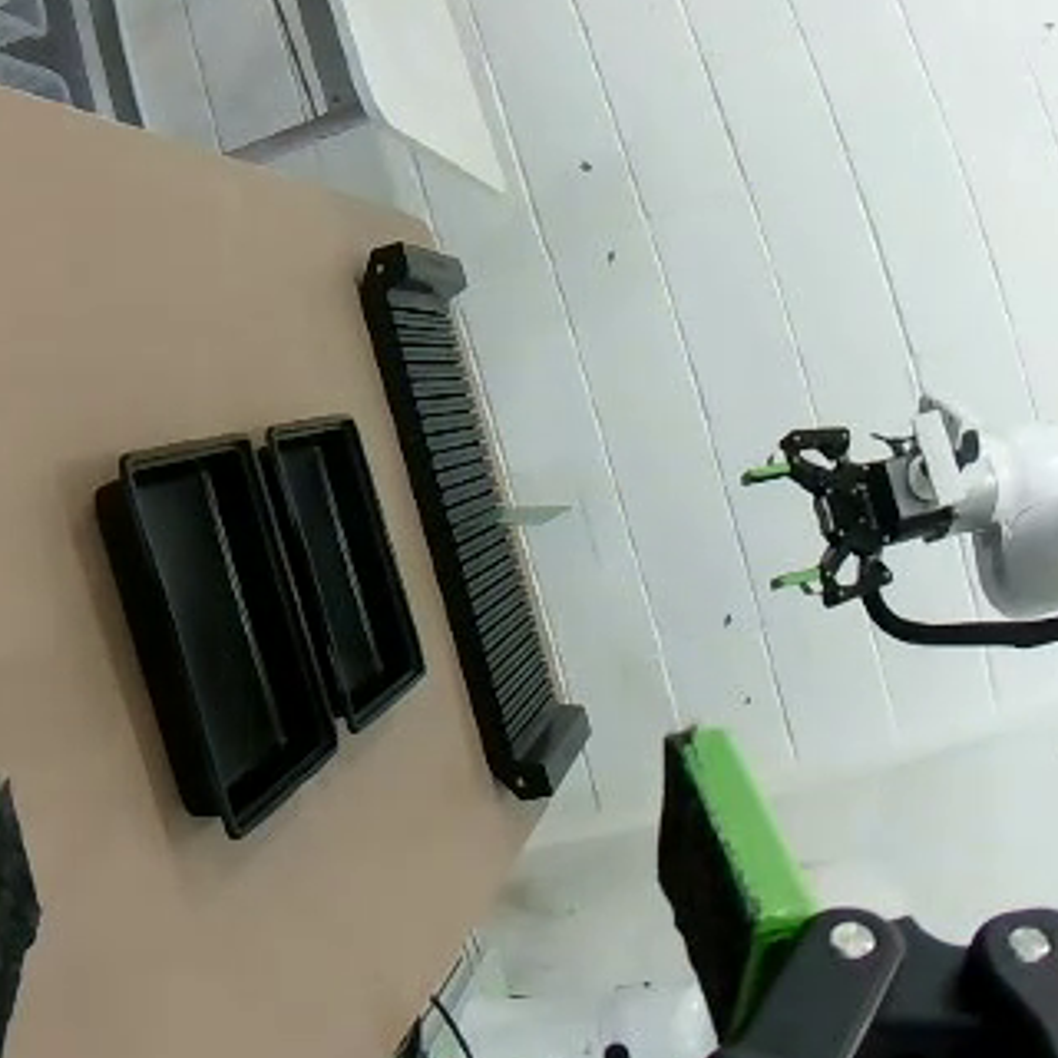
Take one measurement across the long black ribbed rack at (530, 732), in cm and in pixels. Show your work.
Physical size ≈ 48.0 cm
Opposite edges: (401, 247), (552, 795)
Size in the image = √((552 − 401)² + (795 − 247)²) = 568 px
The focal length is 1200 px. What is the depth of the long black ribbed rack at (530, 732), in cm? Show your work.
Depth = focal length × physical size / size in the image = 1200 × 48.0 / 568 = 101.4 cm
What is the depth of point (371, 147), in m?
2.22
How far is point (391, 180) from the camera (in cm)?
220.7
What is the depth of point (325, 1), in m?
1.24
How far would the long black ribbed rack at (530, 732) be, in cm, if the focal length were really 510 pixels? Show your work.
Depth = focal length × physical size / size in the image = 510 × 48.0 / 568 = 43.1 cm
